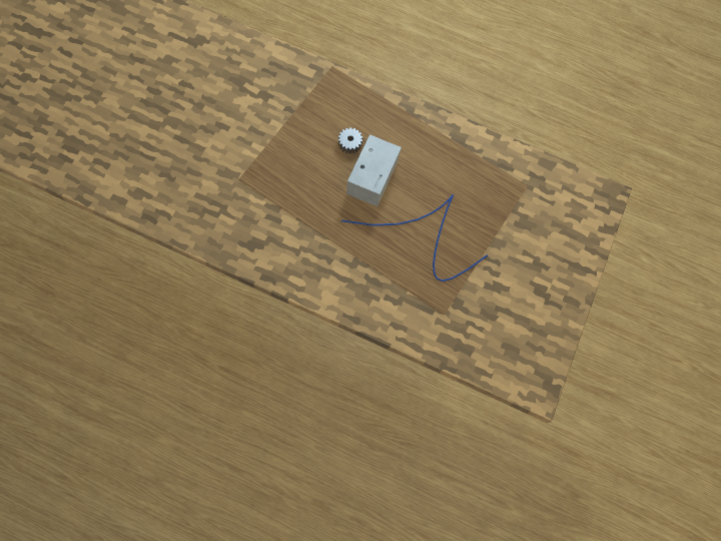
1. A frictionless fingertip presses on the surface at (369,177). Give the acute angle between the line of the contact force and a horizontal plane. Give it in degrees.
90
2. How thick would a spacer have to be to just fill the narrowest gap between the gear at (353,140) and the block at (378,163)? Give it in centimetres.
1.3
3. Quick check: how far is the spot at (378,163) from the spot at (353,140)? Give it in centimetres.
8.8
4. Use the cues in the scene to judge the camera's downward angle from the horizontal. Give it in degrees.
72
